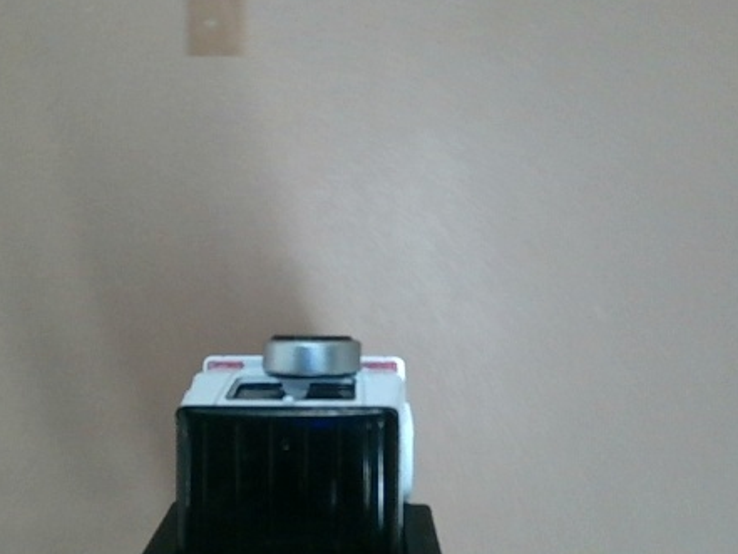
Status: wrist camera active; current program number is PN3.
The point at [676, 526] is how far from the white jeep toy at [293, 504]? 234 millimeters
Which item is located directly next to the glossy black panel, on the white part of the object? A silver metallic piece
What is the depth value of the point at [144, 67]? 266 millimeters
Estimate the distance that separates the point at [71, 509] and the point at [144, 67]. 188 millimeters
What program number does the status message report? The reported program number is PN3.
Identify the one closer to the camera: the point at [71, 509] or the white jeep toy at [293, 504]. the white jeep toy at [293, 504]
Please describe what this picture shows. The picture shows a white object resembling a toy vehicle, with a glossy black panel and a silver round piece, against a plain beige surface.
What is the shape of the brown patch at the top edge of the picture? Rectangular
